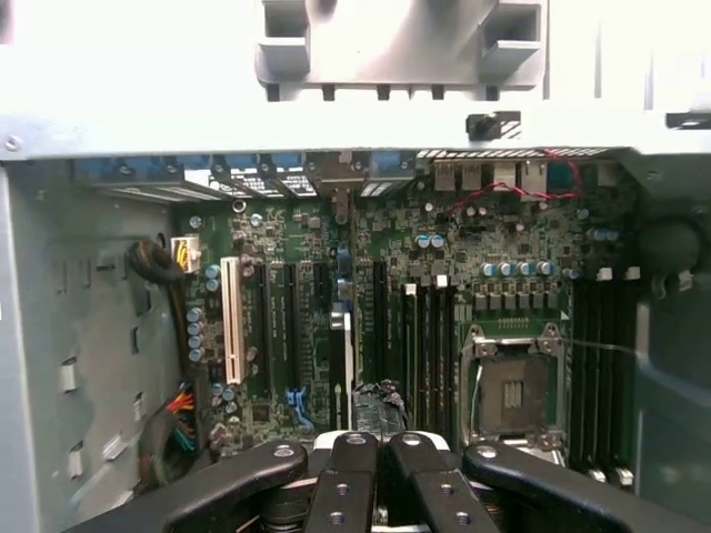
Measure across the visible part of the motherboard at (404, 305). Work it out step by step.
True size ≈ 27.2 cm
Edge pixels: (188, 313), (573, 300)
Size in pixels = √((573 - 188)² + (313 - 300)²) = 385 px
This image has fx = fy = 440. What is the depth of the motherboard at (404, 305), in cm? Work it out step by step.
Depth = focal length · true size / size in pixels = 440 · 27.2 / 385 = 31.1 cm
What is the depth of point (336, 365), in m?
0.244
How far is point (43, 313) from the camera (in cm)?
17.2
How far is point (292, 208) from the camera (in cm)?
30.2
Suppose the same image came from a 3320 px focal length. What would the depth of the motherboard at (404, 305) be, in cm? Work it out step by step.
Depth = focal length · true size / size in pixels = 3320 · 27.2 / 385 = 234.6 cm
